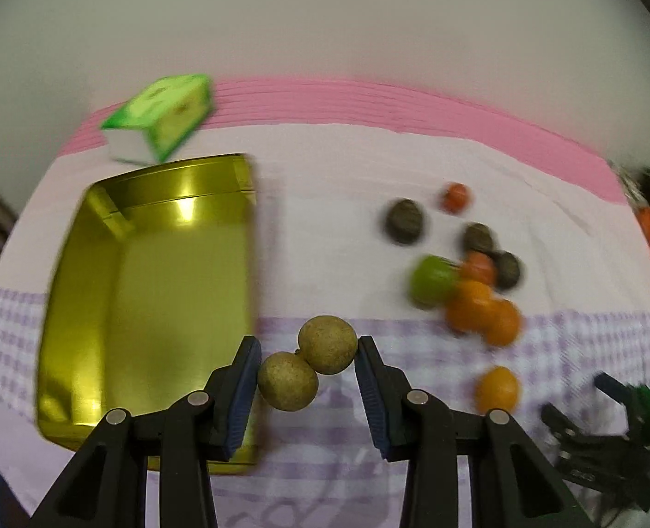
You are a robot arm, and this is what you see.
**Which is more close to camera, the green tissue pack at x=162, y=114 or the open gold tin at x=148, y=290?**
open gold tin

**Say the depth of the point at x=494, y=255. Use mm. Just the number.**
230

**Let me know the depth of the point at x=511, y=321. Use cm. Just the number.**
18.8

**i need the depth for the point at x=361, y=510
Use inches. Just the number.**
5.5

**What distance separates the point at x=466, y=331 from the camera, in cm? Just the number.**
19.8

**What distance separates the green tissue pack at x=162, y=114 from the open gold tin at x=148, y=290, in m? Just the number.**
0.198

